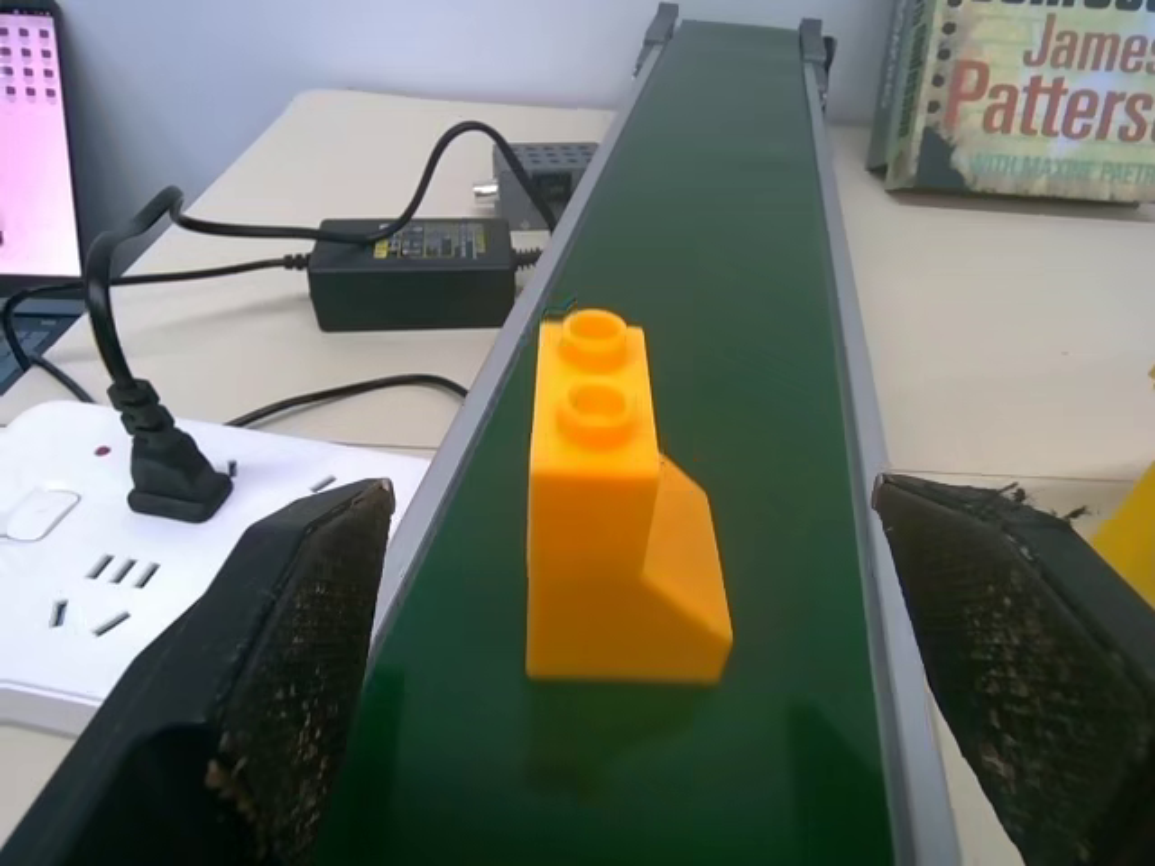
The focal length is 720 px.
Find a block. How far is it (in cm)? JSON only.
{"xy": [618, 509], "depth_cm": 9.1}
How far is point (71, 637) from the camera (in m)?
0.168
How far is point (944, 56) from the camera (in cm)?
41.4
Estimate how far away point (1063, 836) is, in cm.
6.4
